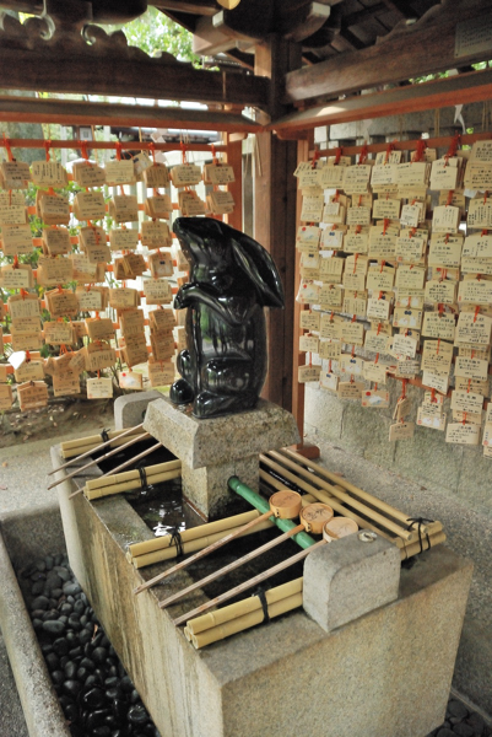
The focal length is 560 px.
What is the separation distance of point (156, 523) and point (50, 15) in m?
2.96

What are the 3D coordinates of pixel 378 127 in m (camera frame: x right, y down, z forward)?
(1.05, -1.90, 4.40)

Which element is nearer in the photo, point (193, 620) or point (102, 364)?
point (193, 620)

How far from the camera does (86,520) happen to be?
3115 mm

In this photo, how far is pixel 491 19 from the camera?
2.69m

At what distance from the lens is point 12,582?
121 inches

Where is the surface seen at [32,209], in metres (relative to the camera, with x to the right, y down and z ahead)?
(-1.75, -1.31, 4.59)

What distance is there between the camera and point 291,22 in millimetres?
3928

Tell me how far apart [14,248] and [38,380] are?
1236mm

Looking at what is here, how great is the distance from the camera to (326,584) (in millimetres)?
2012

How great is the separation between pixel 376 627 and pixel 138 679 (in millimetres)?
1303

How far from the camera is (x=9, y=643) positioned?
2801 mm

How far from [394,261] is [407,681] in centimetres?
261

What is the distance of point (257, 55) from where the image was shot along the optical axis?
4.28m

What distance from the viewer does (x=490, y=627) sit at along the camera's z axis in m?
2.93

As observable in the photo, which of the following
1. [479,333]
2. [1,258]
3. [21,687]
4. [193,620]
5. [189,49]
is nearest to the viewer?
[193,620]

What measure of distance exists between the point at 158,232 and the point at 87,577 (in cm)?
257

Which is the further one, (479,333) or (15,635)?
(479,333)

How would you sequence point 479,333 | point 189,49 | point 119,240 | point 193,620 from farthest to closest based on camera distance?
point 189,49
point 119,240
point 479,333
point 193,620

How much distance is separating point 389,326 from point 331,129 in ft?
6.55

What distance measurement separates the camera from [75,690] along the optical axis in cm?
294

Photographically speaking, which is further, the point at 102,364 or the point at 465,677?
the point at 102,364

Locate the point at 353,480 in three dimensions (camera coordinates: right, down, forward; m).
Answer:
(0.88, 0.91, 4.54)
